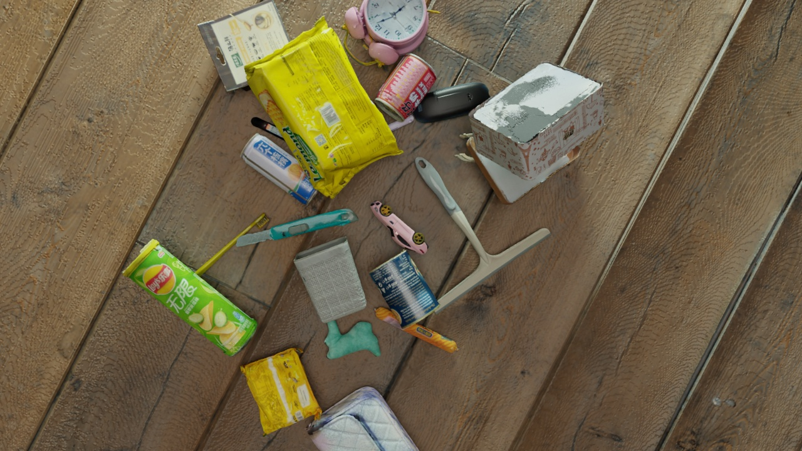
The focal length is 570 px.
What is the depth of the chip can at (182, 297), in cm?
91.8
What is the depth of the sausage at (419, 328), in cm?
99.1
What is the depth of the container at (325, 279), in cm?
94.2
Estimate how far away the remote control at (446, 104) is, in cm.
97.4
